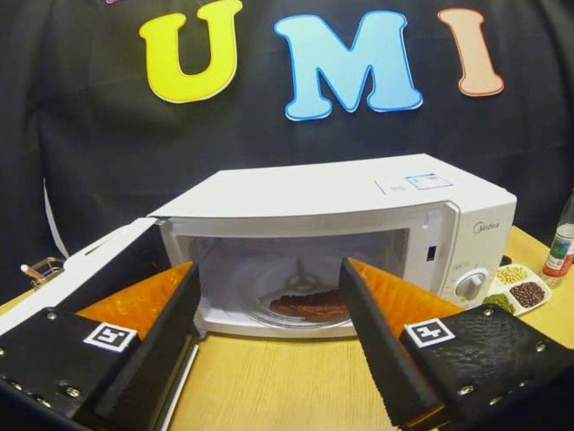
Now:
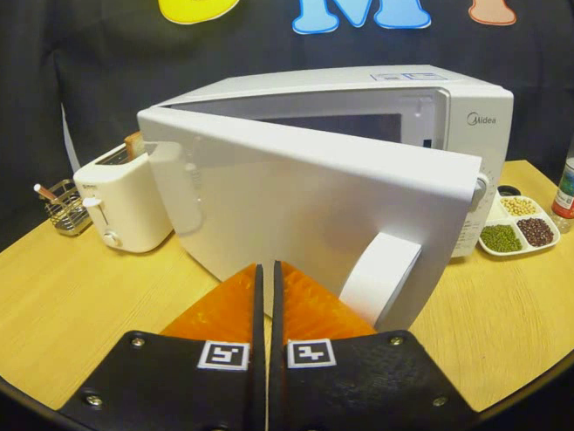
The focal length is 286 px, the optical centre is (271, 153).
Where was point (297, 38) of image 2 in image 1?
[290, 124]
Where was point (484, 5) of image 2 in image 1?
[473, 75]
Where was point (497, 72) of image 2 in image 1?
[485, 145]
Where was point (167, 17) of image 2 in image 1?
[157, 93]
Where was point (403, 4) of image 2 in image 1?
[396, 84]
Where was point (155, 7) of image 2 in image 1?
[144, 80]
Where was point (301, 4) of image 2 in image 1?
[295, 87]
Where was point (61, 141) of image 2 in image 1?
[42, 210]
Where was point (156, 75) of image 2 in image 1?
[142, 153]
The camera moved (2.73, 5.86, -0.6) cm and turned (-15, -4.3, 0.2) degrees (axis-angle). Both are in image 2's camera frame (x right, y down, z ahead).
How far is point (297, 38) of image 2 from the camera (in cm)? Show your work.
Match in image 1: (290, 124)
Lens distortion: too large to triangulate
Estimated depth ~ 63.2 cm
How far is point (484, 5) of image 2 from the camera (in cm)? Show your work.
Match in image 1: (473, 75)
Lens distortion: too large to triangulate
Estimated depth ~ 46.1 cm
